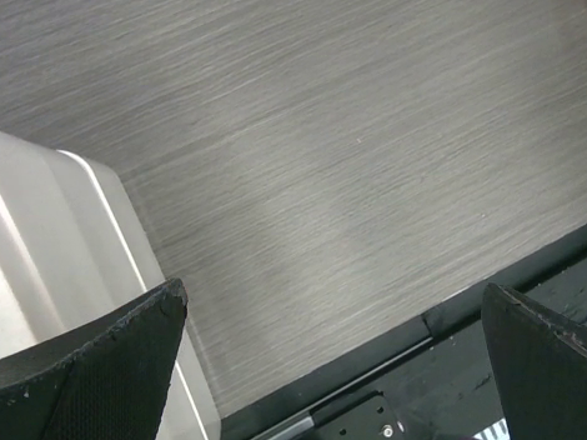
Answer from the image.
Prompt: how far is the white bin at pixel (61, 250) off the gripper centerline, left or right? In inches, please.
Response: Left by 5.3 inches.

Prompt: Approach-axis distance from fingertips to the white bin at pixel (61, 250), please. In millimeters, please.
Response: Approximately 60 millimeters.

